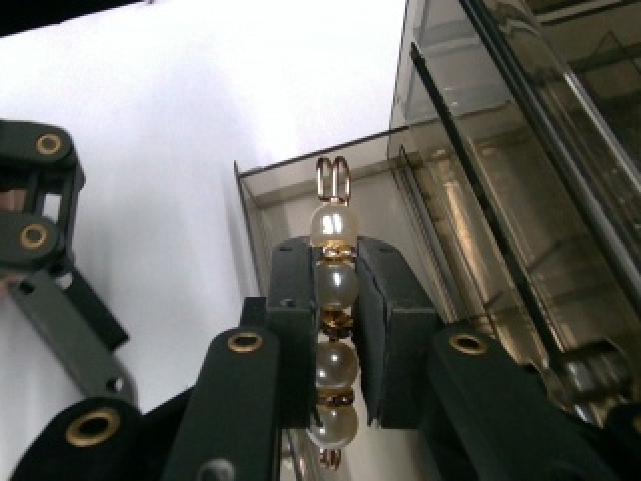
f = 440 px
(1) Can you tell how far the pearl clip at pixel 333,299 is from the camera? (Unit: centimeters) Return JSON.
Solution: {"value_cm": 9}
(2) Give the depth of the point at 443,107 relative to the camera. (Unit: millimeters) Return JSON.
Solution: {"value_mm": 130}
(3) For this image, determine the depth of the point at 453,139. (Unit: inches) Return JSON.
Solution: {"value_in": 5}
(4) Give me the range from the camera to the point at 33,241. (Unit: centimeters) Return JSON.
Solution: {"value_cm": 10}
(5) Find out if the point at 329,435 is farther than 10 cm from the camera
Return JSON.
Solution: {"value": false}
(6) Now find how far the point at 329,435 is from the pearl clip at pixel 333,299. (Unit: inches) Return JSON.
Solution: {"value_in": 1}
